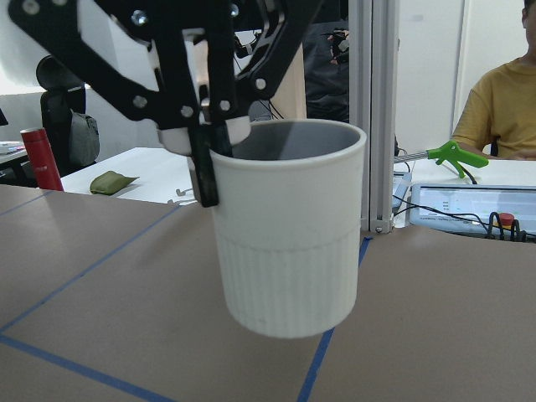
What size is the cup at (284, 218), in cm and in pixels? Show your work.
Physical span ~ 11.5 cm
Edges: (277, 337), (290, 120)
Span in pixels = sqrt((290 - 277)**2 + (337 - 120)**2) = 217 px
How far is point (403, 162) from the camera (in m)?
1.166
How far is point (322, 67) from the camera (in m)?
1.545
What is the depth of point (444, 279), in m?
0.506
